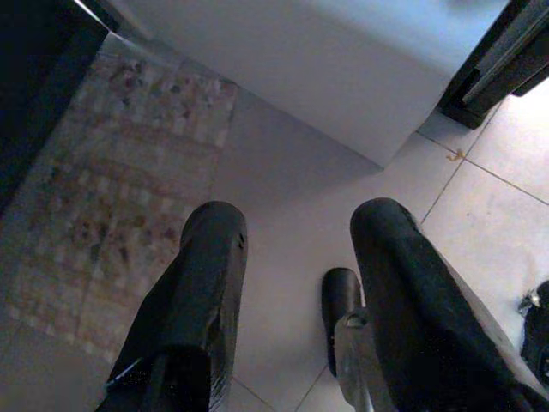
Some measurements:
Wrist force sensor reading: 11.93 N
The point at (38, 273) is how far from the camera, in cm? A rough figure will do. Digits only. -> 75
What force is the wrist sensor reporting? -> 11.93 N
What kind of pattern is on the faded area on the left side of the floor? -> It has a blotchy pattern of reddish-brown and pale beige patches.
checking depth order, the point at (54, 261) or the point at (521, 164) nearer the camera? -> point at (521, 164)
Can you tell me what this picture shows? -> Two dark gripper fingers point down over a light tiled floor, with a faded patterned area on the left and a pale, box-like object at the top.
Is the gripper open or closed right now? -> It's open.
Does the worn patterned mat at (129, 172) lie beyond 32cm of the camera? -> yes
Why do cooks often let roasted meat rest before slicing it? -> Resting helps the meat hold on to more of its juices when it's cut.
